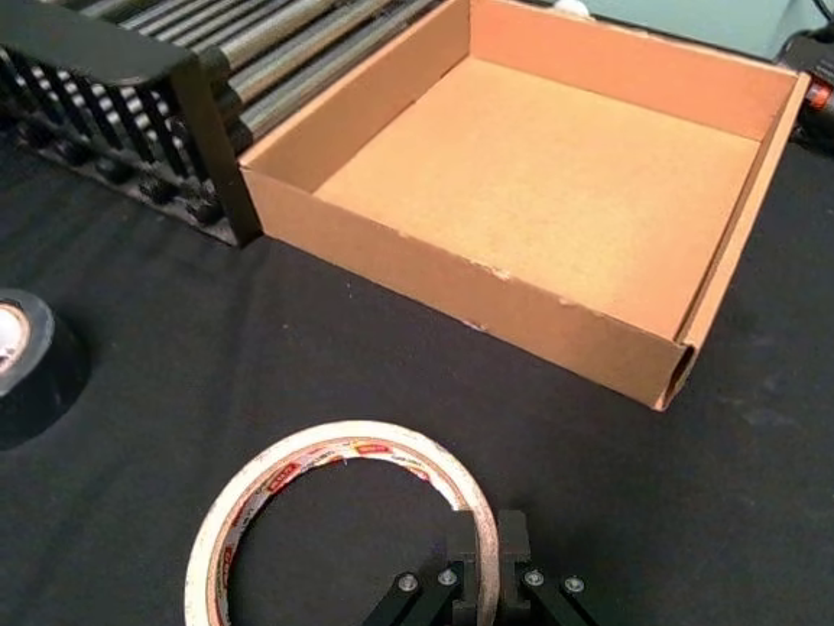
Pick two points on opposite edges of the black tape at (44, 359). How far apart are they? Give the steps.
Actual size ≈ 4.8 cm
Opposite edges: (44, 302), (44, 430)
Apparent size = 430 - 302 = 128 px
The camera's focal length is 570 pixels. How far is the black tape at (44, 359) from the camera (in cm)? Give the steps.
Distance from the camera = focal length * actual size / apparent size = 570 * 4.8 / 128 = 21.4 cm
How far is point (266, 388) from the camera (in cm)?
21.9
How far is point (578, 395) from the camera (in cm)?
21.6
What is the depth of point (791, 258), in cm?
25.9
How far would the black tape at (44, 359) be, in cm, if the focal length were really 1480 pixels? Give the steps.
Distance from the camera = focal length * actual size / apparent size = 1480 * 4.8 / 128 = 55.5 cm
